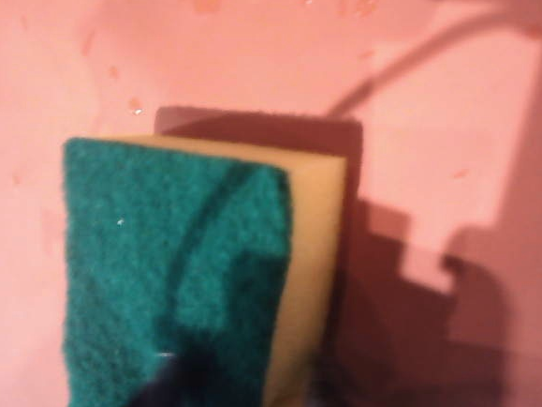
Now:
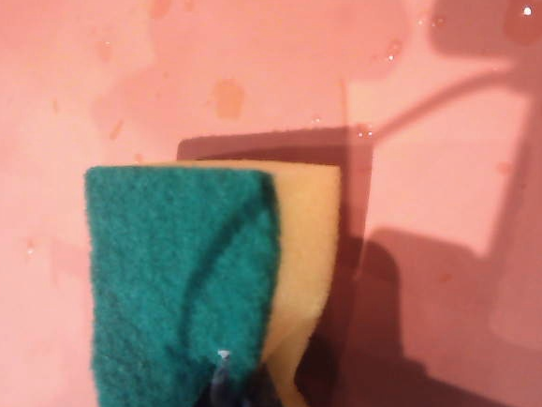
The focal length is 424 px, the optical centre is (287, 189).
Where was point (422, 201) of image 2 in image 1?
[439, 89]
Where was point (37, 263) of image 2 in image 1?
[27, 199]
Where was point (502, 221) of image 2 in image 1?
[537, 104]
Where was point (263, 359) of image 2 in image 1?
on the gripper
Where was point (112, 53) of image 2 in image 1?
out of view
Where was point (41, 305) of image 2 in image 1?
[35, 242]
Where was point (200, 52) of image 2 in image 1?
out of view
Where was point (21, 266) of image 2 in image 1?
[12, 203]
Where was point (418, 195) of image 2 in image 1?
[434, 82]
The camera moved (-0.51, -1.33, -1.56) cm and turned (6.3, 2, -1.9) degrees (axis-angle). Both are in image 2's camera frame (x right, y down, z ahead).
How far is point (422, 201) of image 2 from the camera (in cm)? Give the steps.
Same point in image 1: (439, 89)
Lens distortion: small
Without the rotation = (439, 89) rotated by (-6.3, -2, 1.9) degrees = (422, 143)
Disparity in y = 143 - 201 = -58 px
Pixels from centre = 143 - 189 = -46 px
Depth = (focal length · move down - pixels from centre · move ahead) / disparity = (424 · (-1.33) - (-46) · (-1.56)) / (-58) = (-563.92 - 71.76) / (-58) = -635.68 / (-58) = 11.0 cm
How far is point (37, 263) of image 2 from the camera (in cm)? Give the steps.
Same point in image 1: (27, 199)
Lens distortion: small
Without the rotation = (27, 199) rotated by (-6.3, -2, 1.9) degrees = (3, 238)
Disparity in x = 3 - 37 = -34 px
Pixels from centre = 3 - 287 = -284 px
Depth = (focal length · move right - pixels from centre · move ahead) / disparity = (424 · (-0.51) - (-284) · (-1.56)) / (-34) = (-216.24 - 443.04) / (-34) = -659.28 / (-34) = 19.4 cm
